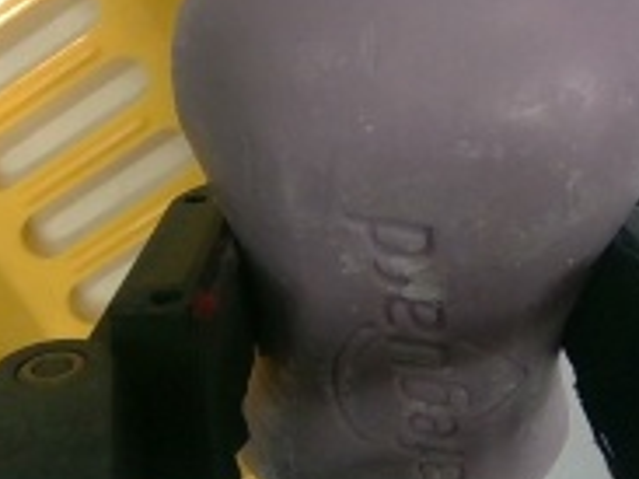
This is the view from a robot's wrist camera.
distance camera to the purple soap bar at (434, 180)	6.8 centimetres
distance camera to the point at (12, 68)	15.6 centimetres
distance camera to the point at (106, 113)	15.8 centimetres
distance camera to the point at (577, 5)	6.7 centimetres
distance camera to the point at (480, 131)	6.6 centimetres
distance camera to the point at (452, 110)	6.5 centimetres
